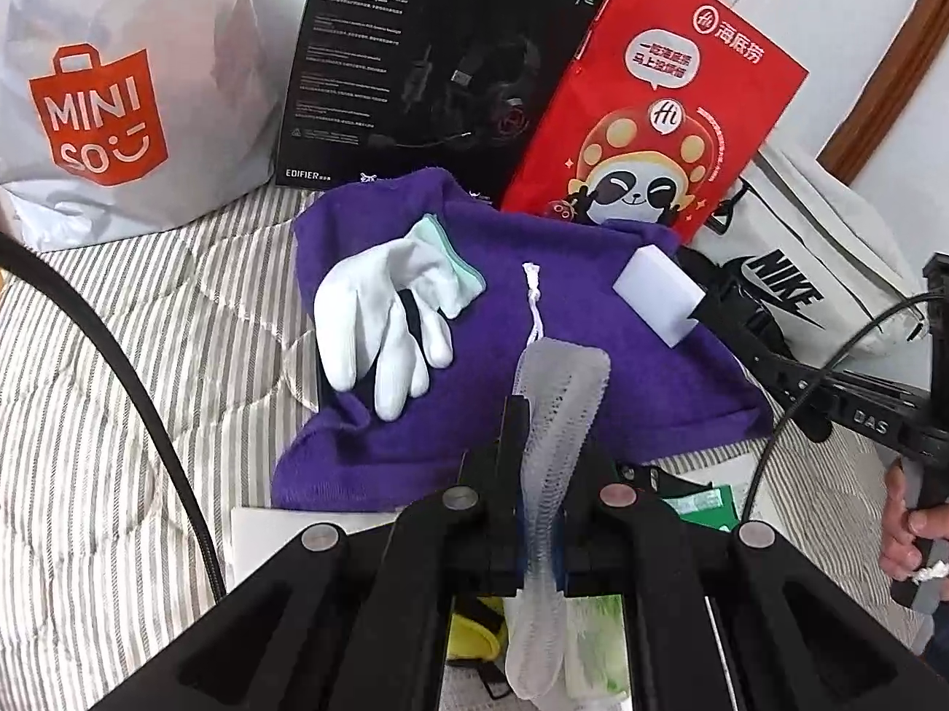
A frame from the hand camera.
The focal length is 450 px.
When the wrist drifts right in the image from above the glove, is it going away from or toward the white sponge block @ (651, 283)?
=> Toward.
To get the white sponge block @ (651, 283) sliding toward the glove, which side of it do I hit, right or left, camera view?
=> Right.
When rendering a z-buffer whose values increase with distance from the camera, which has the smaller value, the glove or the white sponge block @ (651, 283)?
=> The glove.
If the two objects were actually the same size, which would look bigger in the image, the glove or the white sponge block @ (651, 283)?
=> The glove.
